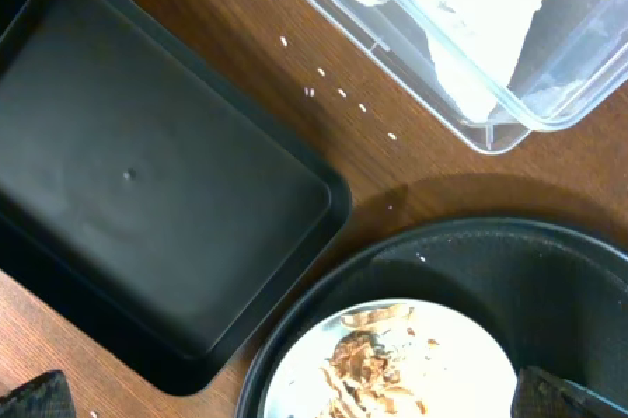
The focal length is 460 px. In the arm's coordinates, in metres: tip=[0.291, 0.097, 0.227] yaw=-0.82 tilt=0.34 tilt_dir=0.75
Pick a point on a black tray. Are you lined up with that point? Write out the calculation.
Black tray: pixel (63, 135)
Where the gripper would land: (295, 242)
Offset right in the picture ≈ -0.165 m
Offset up in the picture ≈ 0.075 m
Picture right, in the arm's axes = (cos(yaw), sin(yaw)) = (cos(-0.82), sin(-0.82)) = (0.682, -0.731)
Picture up, in the arm's axes = (-sin(yaw), cos(yaw)) = (0.731, 0.682)
Move = offset right · picture right + offset up · picture up = -0.165 · (0.682, -0.731) + 0.075 · (0.731, 0.682) = (-0.058, 0.172) m
Target = tip + move = (0.291, 0.097) + (-0.058, 0.172) = (0.233, 0.269) m
Length of the move = √((-0.058)² + 0.172²) = 0.182 m
Lined up (within 0.02 m)? 0.182 ≥ 0.02, so no
